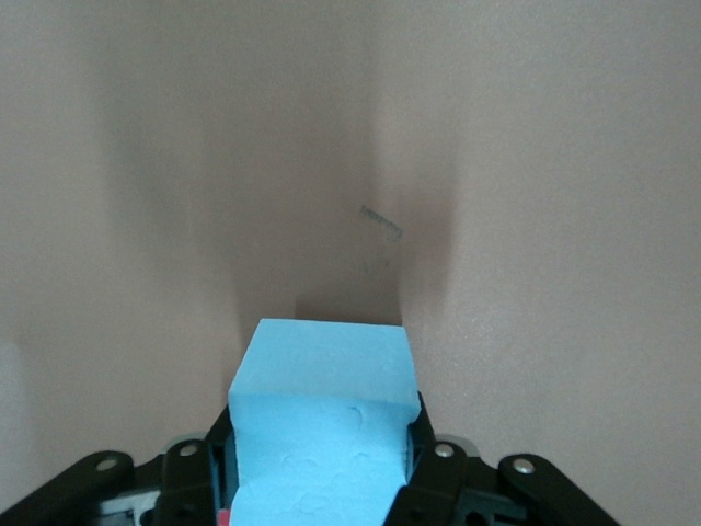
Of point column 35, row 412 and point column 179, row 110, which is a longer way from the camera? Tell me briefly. Point column 35, row 412 lies farther out.
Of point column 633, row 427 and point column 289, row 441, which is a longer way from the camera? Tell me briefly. Point column 633, row 427 lies farther out.
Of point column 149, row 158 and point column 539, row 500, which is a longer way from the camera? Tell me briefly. Point column 149, row 158 lies farther out.
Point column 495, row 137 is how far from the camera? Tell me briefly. 16.3 cm or so.
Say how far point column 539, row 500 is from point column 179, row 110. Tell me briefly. Around 18.0 cm, point to point.
